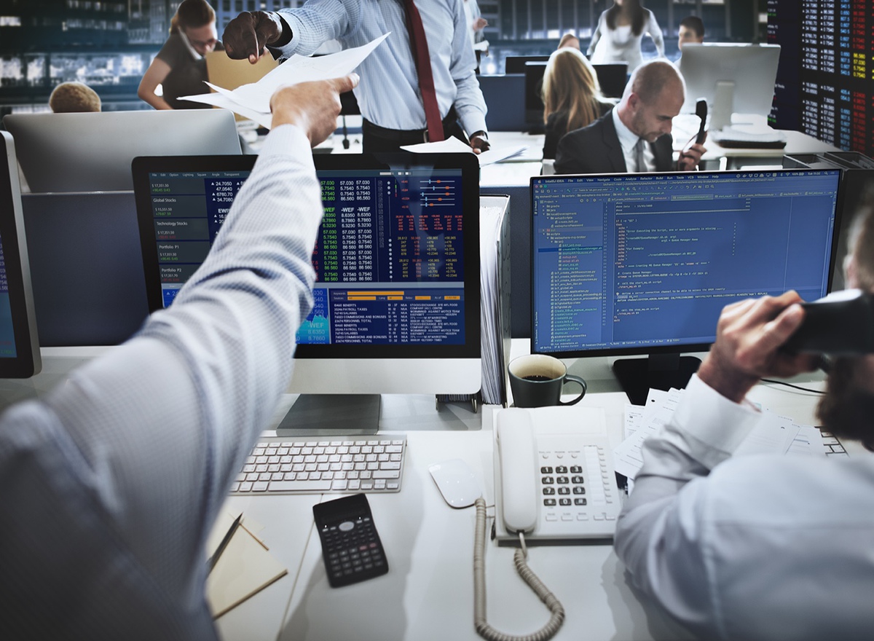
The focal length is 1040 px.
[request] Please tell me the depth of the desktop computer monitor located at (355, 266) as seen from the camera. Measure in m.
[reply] 1.673 metres from the camera.
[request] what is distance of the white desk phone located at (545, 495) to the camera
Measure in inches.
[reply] The camera is 59.4 inches from the white desk phone located at (545, 495).
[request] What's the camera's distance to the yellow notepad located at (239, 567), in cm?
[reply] Roughly 142.3 centimetres from the viewpoint.
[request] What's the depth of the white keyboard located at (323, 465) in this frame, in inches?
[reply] About 64.0 inches.
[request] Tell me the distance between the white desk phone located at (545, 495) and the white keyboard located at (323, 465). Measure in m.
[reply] About 0.357 metres.
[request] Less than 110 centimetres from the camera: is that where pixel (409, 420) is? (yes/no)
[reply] no
